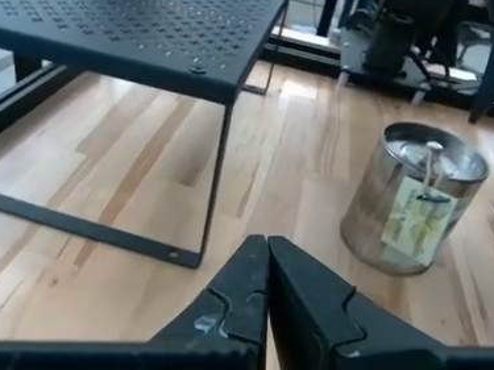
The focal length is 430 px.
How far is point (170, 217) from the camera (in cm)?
33.4
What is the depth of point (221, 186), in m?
0.376
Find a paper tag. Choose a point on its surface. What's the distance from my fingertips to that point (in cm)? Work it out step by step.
Where the fingertips would meet: pixel (267, 263), depth ≈ 11.0 cm
Paper tag: pixel (419, 217), depth ≈ 28.6 cm
Ahead = object depth - fingertip depth = 28.6 - 11.0 = 17.6 cm
Right of the fingertips ≈ 11.9 cm
Down from the fingertips ≈ 0.0 cm
Total distance = √(ahead² + right² + down²) = √(17.6² + 11.9² + 0.0²) = 21.2 cm
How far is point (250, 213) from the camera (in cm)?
35.3
